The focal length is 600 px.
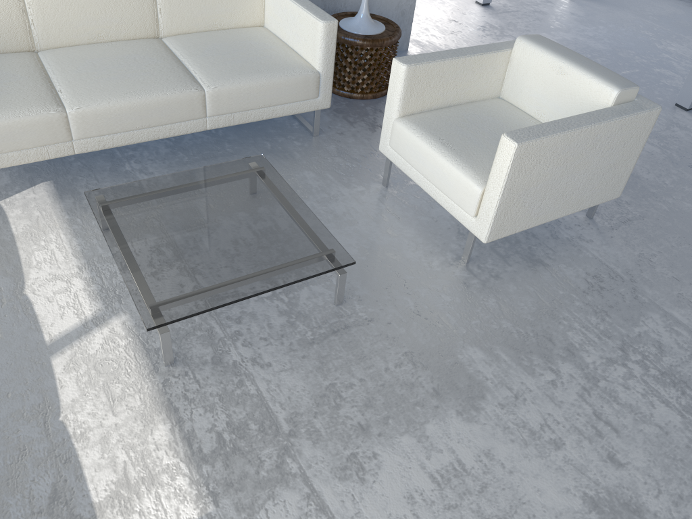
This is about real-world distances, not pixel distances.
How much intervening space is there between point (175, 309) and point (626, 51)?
4167mm

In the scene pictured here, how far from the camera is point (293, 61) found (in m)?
2.87

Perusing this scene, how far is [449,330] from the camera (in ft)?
7.04

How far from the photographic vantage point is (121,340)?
1.97 metres

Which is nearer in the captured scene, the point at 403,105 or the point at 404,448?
the point at 404,448

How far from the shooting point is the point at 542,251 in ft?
8.38

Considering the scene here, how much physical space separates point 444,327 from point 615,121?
1006 mm

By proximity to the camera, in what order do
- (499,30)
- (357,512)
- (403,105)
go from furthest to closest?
(499,30)
(403,105)
(357,512)

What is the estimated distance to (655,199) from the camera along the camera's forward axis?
9.71 ft

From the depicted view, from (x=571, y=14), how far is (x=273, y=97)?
137 inches

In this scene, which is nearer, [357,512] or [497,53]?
[357,512]

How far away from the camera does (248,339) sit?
2024 mm

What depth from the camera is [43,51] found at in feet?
8.90

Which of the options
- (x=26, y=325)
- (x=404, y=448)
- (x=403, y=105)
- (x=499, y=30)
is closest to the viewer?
(x=404, y=448)

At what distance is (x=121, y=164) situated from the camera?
8.98 ft

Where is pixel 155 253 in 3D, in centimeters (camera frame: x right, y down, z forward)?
(-64, -2, 202)

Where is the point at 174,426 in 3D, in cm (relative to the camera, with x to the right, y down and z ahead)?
(-50, 49, 175)

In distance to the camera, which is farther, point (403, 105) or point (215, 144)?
point (215, 144)

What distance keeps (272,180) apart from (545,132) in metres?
1.06

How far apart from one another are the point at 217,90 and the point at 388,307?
1.24 m

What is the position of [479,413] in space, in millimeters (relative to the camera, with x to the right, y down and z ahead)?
(420, 486, 1885)

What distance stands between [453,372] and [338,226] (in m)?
0.85

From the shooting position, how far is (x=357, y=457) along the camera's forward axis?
173 centimetres
